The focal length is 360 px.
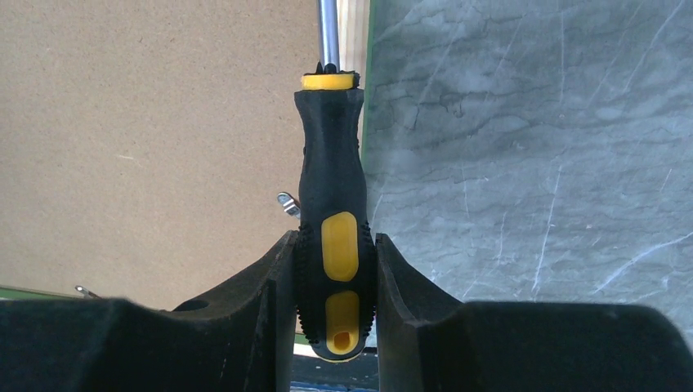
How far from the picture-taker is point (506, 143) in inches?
6.34

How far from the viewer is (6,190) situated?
209 mm

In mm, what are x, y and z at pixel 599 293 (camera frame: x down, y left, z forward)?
(59, -147, 209)

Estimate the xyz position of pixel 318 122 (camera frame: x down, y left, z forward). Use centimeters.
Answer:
(-2.2, 1.1, 11.0)

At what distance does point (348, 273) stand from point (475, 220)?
100mm

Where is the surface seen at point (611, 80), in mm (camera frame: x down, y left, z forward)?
(-45, -103, 139)

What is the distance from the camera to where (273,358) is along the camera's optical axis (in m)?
0.083

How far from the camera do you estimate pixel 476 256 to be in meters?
0.205

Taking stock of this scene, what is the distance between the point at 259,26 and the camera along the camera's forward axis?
0.135m

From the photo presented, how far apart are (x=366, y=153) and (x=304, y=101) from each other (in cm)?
6.8

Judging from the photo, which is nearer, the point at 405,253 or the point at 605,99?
the point at 605,99

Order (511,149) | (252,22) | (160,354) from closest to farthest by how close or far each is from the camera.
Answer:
(160,354) → (252,22) → (511,149)

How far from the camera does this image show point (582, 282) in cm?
20.6

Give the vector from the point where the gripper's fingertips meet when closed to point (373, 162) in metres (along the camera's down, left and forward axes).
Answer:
(-0.034, -0.016, 0.028)

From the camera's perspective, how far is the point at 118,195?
198 millimetres

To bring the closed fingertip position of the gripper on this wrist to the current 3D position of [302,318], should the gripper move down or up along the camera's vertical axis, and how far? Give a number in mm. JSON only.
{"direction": "down", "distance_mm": 24}

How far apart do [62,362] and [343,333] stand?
99mm

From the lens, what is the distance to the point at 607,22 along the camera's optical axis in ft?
0.420

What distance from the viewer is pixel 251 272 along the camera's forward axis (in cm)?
9.7

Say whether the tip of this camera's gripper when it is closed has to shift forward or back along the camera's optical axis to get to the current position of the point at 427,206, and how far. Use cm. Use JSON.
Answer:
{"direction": "forward", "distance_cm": 3.9}

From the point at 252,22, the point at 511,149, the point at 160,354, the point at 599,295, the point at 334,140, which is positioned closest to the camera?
the point at 160,354

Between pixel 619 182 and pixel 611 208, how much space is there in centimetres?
1.6

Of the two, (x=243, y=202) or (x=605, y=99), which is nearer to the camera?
(x=605, y=99)

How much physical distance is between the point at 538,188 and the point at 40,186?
27.3 centimetres

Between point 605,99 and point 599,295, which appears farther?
point 599,295

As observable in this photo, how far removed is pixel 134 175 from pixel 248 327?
0.529ft

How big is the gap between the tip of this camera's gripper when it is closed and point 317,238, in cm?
3.4
